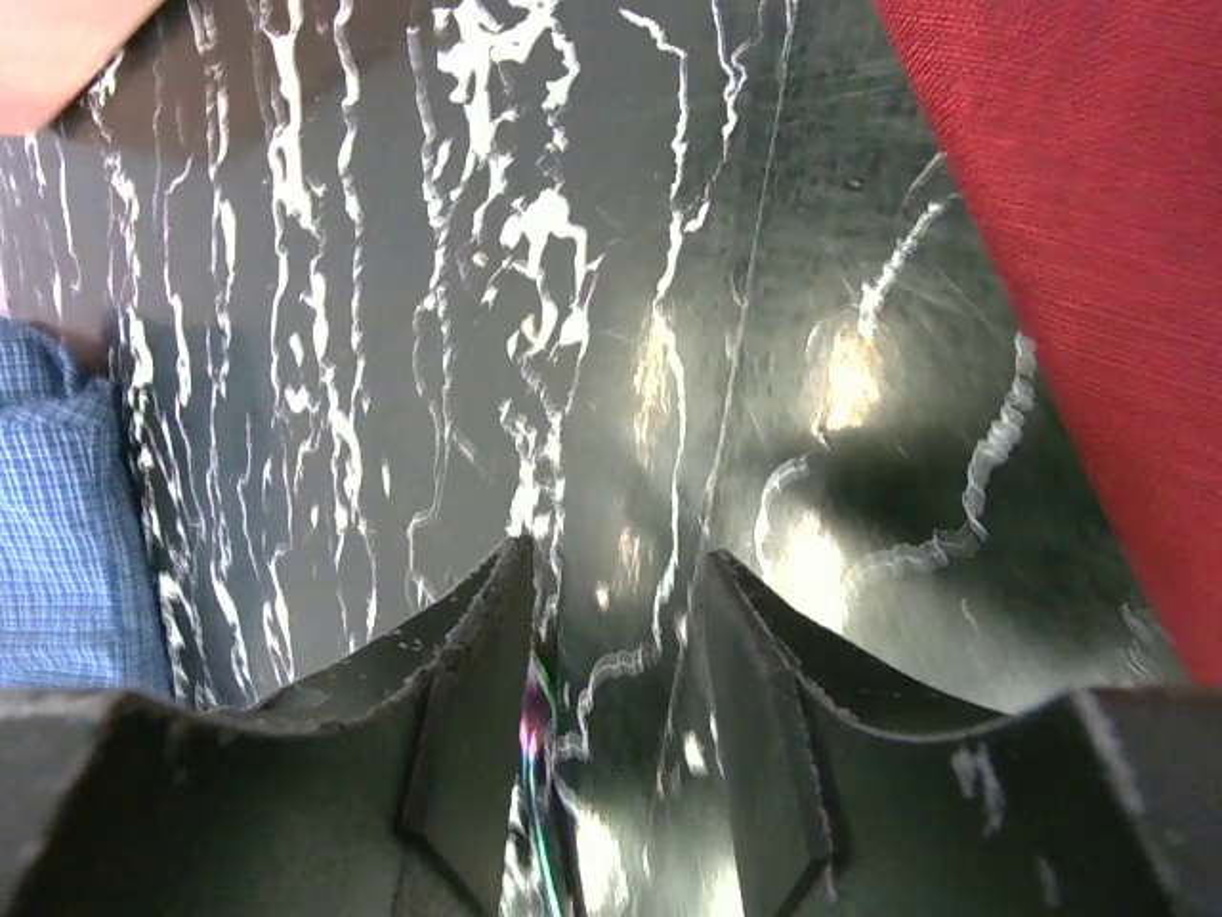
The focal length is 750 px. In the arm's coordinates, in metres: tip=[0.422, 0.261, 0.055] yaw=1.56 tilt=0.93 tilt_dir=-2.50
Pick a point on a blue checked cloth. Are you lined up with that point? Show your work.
Blue checked cloth: pixel (79, 602)
Going straight down, the gripper lands at: (719, 522)
Gap right in the picture ≈ -0.410 m
Gap up in the picture ≈ -0.106 m
Picture right, in the arm's axes = (cos(yaw), sin(yaw)) = (cos(1.56), sin(1.56)) = (0.011, 1.000)
Picture up, in the arm's axes = (-sin(yaw), cos(yaw)) = (-1.000, 0.011)
Move = gap right × picture right + gap up × picture up = -0.410 × (0.011, 1.000) + (-0.106) × (-1.000, 0.011) = (0.101, -0.411) m
Goal = tip + move = (0.422, 0.261) + (0.101, -0.411) = (0.523, -0.150) m
Length of the move = √(0.101² + (-0.411)²) = 0.423 m
Lined up (within 0.02 m)? 0.423 ≥ 0.02, so no
